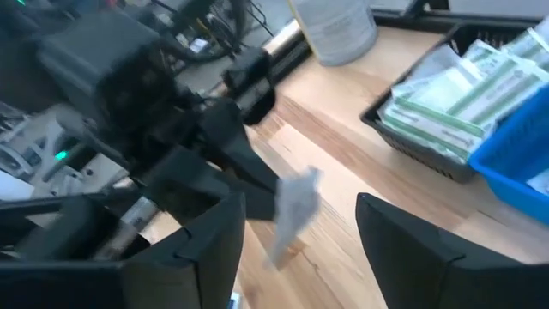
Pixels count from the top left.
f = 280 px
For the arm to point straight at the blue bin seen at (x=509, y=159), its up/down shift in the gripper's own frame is 2.1 cm down.
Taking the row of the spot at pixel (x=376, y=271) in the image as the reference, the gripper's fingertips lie above it.
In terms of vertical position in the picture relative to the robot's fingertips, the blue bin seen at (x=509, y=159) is further up.
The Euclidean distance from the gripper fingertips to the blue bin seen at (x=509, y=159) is 19.9 cm.
